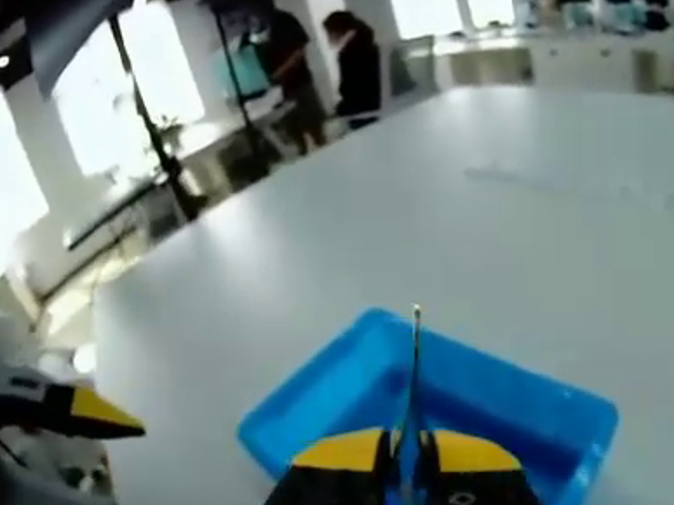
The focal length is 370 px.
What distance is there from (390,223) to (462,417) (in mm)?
280

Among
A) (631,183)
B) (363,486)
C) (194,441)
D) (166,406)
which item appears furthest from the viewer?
(631,183)

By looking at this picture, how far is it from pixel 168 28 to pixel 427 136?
12.904 feet

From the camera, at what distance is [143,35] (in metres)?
3.087

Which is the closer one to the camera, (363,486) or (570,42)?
(363,486)

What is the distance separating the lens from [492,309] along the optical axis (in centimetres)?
27.5

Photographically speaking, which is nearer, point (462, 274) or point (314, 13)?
point (462, 274)

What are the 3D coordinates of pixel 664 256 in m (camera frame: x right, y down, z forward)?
(0.288, 0.005, 0.233)

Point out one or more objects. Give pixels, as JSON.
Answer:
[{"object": "tweezers", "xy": [415, 385]}]

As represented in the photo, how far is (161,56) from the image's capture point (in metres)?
3.278

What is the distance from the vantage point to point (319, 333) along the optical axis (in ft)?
1.064

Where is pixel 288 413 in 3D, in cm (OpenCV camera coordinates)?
(-3.3, 9.8, 21.1)

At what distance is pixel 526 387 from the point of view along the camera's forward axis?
0.160m

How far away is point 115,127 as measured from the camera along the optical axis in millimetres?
3196

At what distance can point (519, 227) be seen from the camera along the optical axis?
350 mm

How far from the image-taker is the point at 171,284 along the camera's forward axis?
52.3 cm

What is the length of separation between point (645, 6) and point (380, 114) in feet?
13.790

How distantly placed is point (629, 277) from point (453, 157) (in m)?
0.378
